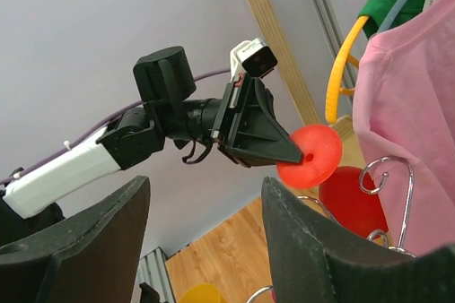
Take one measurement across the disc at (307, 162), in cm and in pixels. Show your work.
True size ≈ 7.5 cm
Edge pixels: (295, 188), (326, 125)
Size in pixels = √((326 − 295)² + (188 − 125)²) = 70 px
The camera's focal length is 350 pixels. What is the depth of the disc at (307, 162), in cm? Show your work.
Depth = focal length × true size / size in pixels = 350 × 7.5 / 70 = 37.5 cm
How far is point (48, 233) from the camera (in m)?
0.087
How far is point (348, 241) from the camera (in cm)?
8.1
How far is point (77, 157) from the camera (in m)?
0.485
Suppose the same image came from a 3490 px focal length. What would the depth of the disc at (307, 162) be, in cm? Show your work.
Depth = focal length × true size / size in pixels = 3490 × 7.5 / 70 = 373.9 cm
